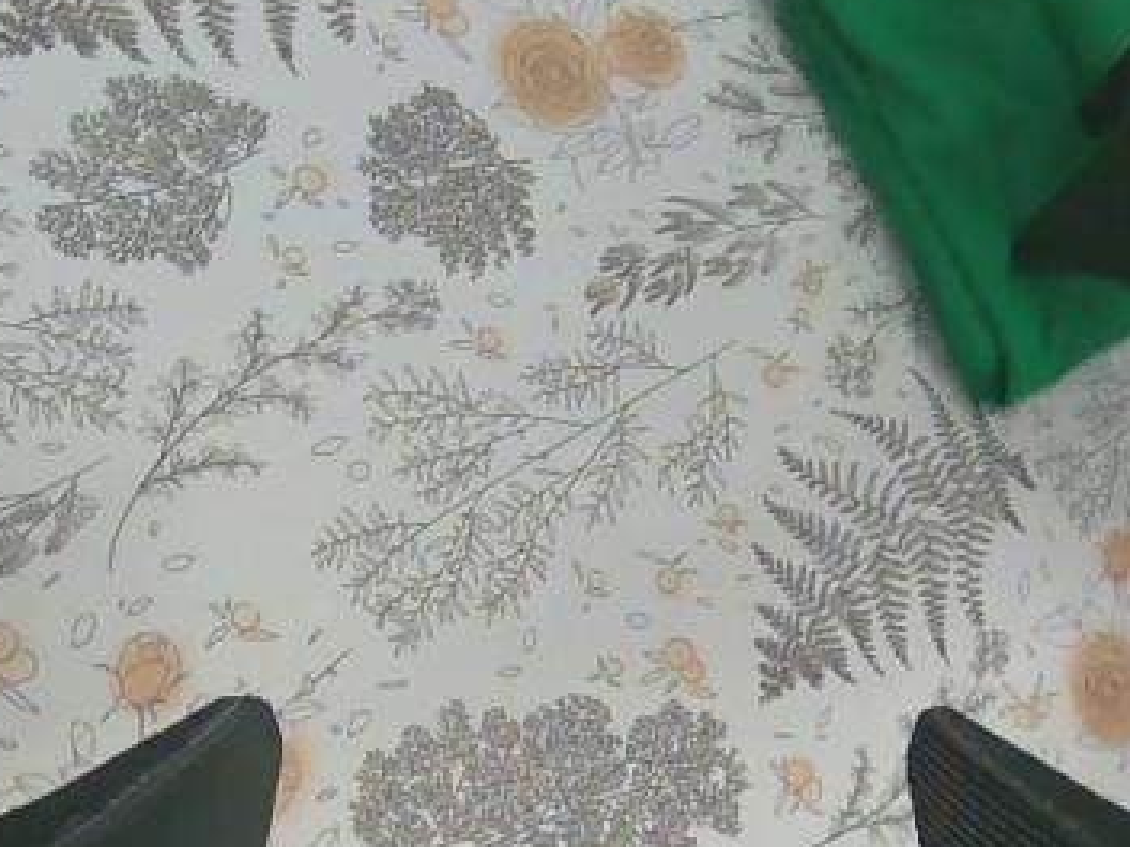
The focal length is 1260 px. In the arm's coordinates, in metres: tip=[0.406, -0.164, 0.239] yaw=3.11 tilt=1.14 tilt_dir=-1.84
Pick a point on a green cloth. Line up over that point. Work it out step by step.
Green cloth: at (951, 8)
Going straight down, the gripper lands at: (223, 795)
Offset right in the image ~ 0.249 m
Offset up in the image ~ 0.305 m
Image right, in the arm's axes = (cos(yaw), sin(yaw)) = (cos(3.11), sin(3.11)) = (-1.000, 0.032)
Image up, in the arm's axes = (-sin(yaw), cos(yaw)) = (-0.032, -1.000)
Move = offset right * image right + offset up * image up = 0.249 * (-1.000, 0.032) + 0.305 * (-0.032, -1.000) = (-0.259, -0.297) m
New position = tip + move = (0.406, -0.164) + (-0.259, -0.297) = (0.147, -0.461) m
Length of the move = sqrt((-0.259)**2 + (-0.297)**2) = 0.394 m
Lined up before moving (within 0.02 m)? 0.394 >= 0.02, so no
